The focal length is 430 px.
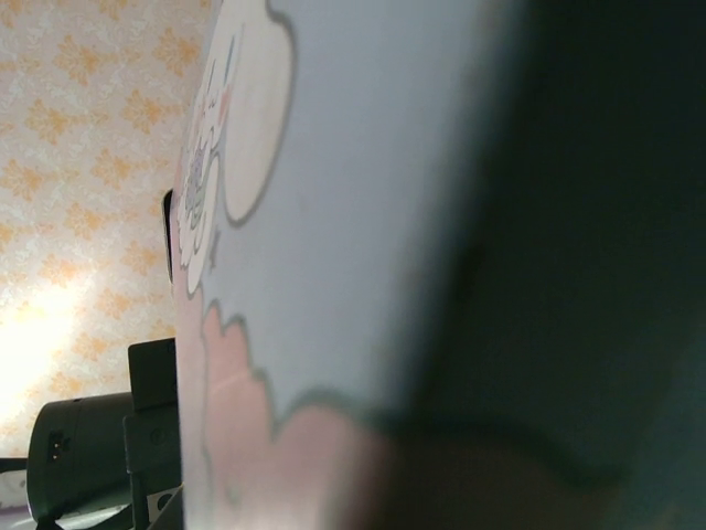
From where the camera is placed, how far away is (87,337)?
711 mm

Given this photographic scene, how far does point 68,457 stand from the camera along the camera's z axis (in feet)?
0.653

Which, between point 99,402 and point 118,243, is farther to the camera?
point 118,243

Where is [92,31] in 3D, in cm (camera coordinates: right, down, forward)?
(-34.2, -29.6, 55.1)

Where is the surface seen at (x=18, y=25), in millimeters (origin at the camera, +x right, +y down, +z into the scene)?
(-423, -293, 535)

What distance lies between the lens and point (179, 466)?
0.520 feet

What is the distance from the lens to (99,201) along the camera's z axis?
0.633 meters

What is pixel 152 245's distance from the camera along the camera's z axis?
0.673 meters

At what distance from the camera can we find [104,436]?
0.676 feet

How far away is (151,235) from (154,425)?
577mm

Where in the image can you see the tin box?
(353,221)

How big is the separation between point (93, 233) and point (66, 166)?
103 mm

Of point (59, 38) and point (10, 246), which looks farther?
point (10, 246)

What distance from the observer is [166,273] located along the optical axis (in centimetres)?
69.6

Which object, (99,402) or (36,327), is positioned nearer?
(99,402)

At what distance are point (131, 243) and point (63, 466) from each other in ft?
1.737

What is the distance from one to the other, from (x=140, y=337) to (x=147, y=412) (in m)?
0.650

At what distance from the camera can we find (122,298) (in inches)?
27.45
